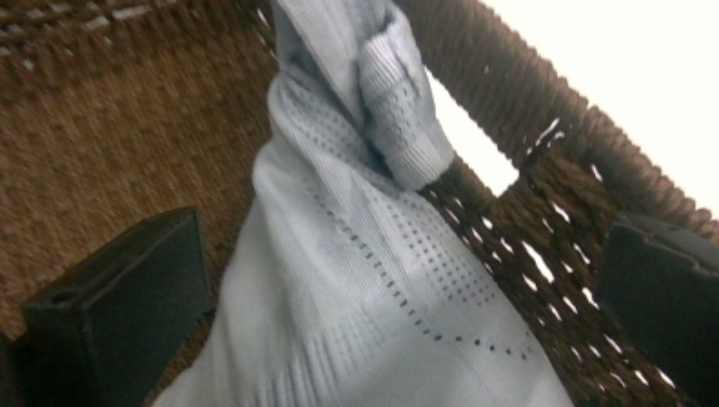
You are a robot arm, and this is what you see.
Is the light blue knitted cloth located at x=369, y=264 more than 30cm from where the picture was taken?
Nope.
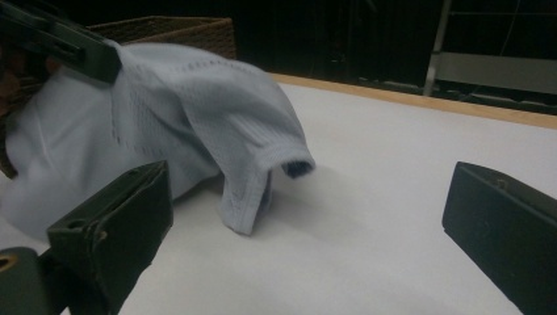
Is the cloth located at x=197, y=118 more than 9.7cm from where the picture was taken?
Yep.
